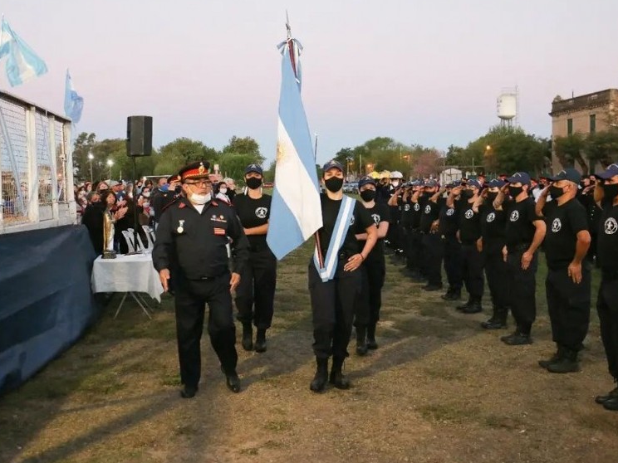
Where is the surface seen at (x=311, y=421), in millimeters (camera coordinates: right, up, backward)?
(22, -1431, -4735)

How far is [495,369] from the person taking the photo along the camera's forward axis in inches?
238

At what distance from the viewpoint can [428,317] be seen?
8.45 metres

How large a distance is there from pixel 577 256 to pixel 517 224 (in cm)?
125

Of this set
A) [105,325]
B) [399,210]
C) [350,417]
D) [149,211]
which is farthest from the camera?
[149,211]

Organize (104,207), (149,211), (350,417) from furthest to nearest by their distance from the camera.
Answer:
(149,211), (104,207), (350,417)

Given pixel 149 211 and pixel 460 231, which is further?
pixel 149 211

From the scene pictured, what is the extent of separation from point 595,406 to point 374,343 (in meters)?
2.43

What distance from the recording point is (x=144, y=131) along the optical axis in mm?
10028

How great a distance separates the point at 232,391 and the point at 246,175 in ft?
8.29

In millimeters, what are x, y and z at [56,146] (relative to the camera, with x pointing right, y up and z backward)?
(-3276, 1106, -8182)

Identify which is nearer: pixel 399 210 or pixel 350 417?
pixel 350 417

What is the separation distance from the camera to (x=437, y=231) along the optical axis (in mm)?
10602

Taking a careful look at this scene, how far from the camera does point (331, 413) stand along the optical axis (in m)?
4.91

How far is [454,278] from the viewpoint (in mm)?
9611

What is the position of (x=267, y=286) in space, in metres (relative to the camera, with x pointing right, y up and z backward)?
(-0.46, -0.60, -6.89)

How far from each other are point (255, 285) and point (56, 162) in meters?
3.33

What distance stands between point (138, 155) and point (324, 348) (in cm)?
584

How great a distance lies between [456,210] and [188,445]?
6258 millimetres

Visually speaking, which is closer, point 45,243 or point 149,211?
point 45,243

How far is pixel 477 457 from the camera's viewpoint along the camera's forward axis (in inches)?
162

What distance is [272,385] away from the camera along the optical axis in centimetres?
564

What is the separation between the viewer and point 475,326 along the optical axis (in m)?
7.84
